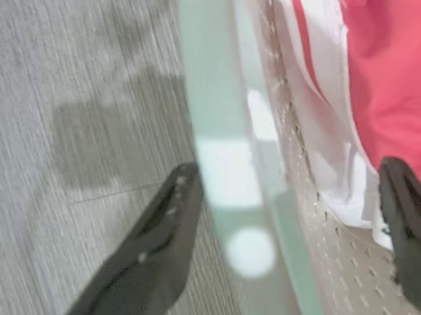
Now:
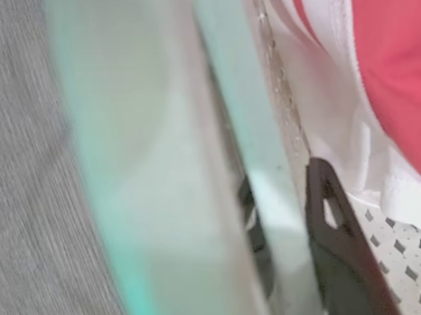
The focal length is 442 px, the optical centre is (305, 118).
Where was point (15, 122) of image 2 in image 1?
out of view
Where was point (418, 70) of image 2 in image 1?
moved
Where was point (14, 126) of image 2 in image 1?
out of view
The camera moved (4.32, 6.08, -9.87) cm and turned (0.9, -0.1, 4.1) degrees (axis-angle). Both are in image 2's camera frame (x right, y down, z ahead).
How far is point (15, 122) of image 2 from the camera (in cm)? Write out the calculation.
In image 1: out of view, so can't triangulate
Depth ≈ 34.1 cm
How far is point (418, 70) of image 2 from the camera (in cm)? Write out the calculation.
In image 1: it moved, so can't triangulate
Depth ≈ 14.4 cm
